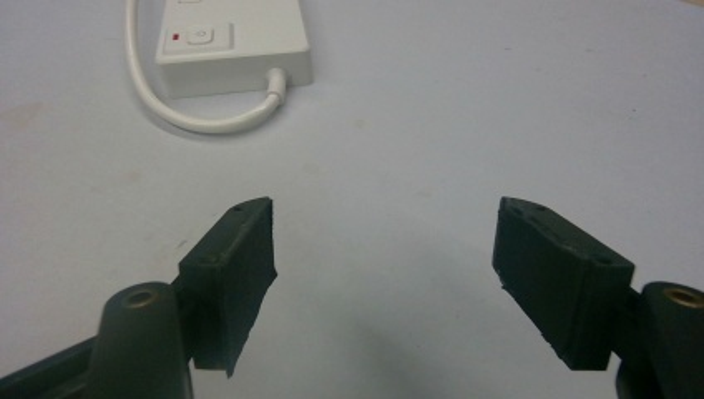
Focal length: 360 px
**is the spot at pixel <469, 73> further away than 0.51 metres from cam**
nope

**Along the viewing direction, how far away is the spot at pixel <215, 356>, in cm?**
6.9 centimetres

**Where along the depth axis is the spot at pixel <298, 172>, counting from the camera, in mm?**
184 millimetres

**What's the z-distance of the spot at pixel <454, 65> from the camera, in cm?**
24.3 centimetres

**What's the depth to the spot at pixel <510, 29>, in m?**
0.274 metres

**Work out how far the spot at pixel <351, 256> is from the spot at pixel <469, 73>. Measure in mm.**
156 millimetres

